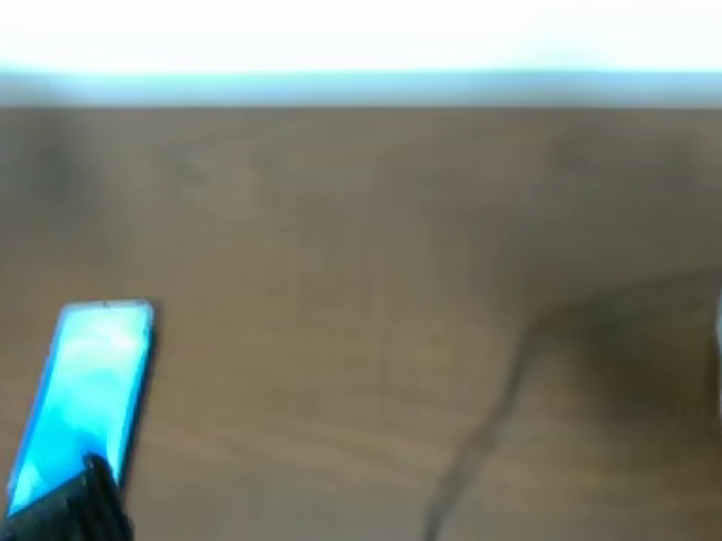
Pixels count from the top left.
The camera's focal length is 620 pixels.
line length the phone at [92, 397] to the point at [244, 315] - 12 cm
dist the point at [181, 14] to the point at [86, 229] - 20 cm
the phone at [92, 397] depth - 44 cm
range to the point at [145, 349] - 45 cm
